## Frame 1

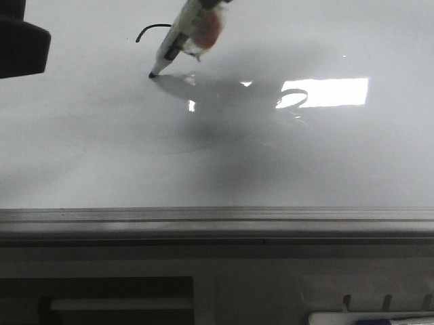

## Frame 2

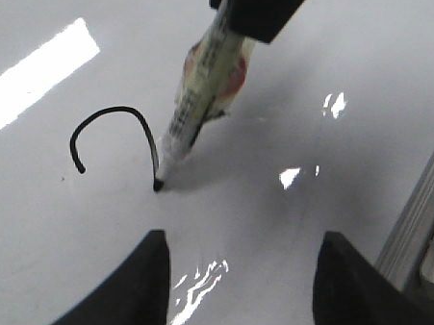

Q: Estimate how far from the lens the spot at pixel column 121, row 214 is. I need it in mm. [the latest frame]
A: 221
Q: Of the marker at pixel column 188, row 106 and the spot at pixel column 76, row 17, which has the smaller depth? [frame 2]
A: marker at pixel column 188, row 106
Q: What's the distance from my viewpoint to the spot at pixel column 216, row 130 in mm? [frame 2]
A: 255
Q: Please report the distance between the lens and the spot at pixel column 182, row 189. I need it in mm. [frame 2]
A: 235
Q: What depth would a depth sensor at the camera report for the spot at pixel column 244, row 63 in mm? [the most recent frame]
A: 202
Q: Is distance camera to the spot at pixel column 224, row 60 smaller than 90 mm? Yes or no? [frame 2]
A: no
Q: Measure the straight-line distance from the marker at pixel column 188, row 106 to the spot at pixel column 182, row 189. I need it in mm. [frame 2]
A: 46
